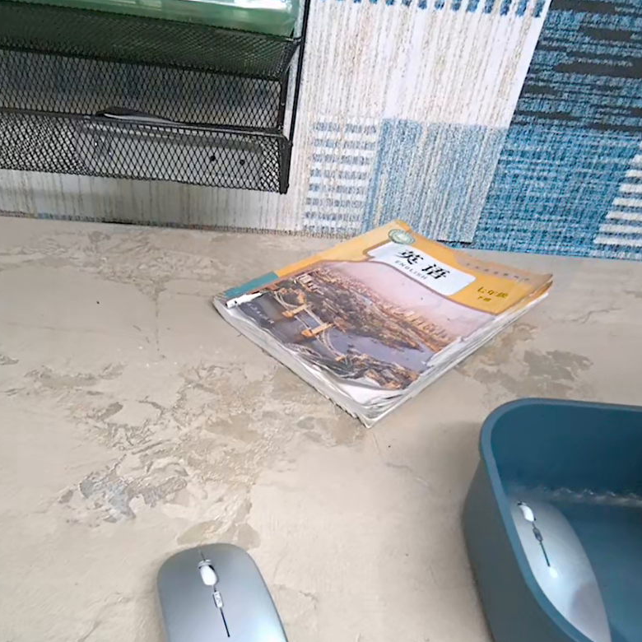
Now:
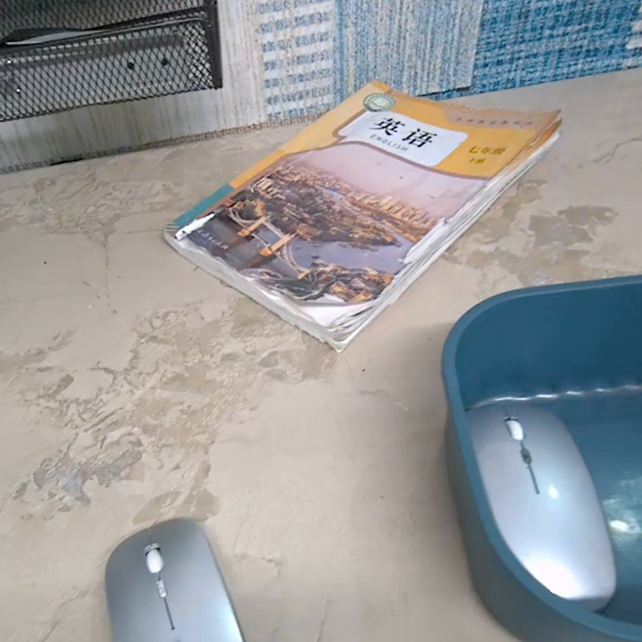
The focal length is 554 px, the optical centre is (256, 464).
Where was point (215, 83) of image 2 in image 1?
[280, 189]
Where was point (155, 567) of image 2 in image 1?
[210, 580]
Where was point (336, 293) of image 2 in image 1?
[370, 377]
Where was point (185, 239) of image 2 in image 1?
[235, 308]
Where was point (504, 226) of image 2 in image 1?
[504, 355]
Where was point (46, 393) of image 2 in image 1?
[95, 414]
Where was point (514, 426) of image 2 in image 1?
[525, 510]
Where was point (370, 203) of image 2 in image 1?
[396, 313]
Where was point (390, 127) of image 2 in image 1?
[411, 258]
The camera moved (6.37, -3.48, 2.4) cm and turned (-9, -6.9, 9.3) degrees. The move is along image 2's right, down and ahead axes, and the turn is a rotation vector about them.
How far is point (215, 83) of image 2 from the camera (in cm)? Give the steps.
Same point in image 1: (280, 189)
Lens distortion: small, but non-square pixels can throw off triangulation
Depth by eye ≈ 40.2 cm
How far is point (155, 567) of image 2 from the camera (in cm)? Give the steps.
Same point in image 1: (210, 580)
Lens distortion: small, but non-square pixels can throw off triangulation
Depth by eye ≈ 26.1 cm
